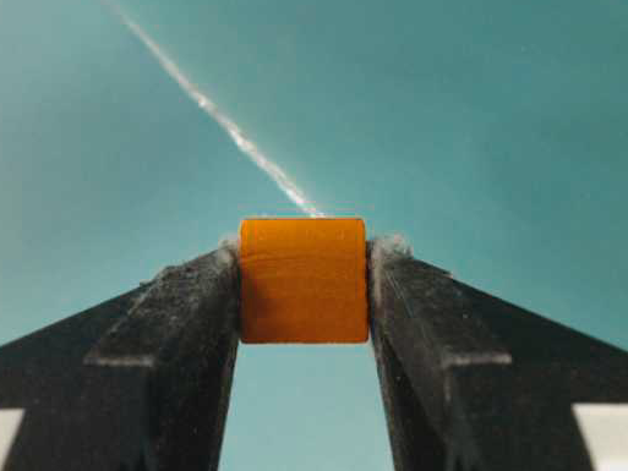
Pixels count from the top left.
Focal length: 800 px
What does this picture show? It shows a close-up of a gripper with an orange block between its two dark fingers, over a teal surface.
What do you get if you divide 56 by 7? Dividing 56 by 7 gives 8.
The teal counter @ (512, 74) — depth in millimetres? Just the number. 317
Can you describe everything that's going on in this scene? Two dark, worn gripper fingers reach in from the bottom of the view, with an orange block between them. Behind them is a smooth teal surface with a pale, thin streak running diagonally across its upper left part. Bits of white show at the lower left and right edges.
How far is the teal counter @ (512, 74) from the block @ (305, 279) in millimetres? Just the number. 207
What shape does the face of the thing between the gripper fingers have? Roughly square
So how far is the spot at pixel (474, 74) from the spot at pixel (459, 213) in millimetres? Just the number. 57
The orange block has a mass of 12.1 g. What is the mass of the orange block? 12.1 g
